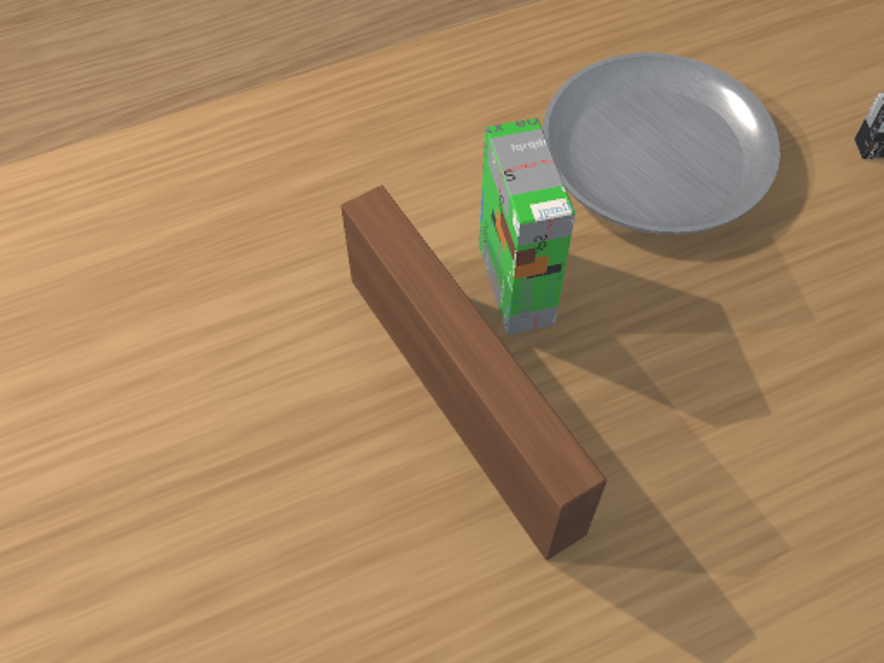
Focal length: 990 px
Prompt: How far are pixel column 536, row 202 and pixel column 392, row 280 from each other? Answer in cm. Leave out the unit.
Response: 7.8

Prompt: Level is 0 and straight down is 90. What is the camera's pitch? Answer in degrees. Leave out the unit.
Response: 59

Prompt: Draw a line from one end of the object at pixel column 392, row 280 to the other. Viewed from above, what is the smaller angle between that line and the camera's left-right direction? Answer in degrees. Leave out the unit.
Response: 58

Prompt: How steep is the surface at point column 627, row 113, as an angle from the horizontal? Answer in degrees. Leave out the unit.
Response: 0

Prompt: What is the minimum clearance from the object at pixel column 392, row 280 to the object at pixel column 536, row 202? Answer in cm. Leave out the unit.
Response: 3.0

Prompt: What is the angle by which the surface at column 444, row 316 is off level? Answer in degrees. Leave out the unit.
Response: 0

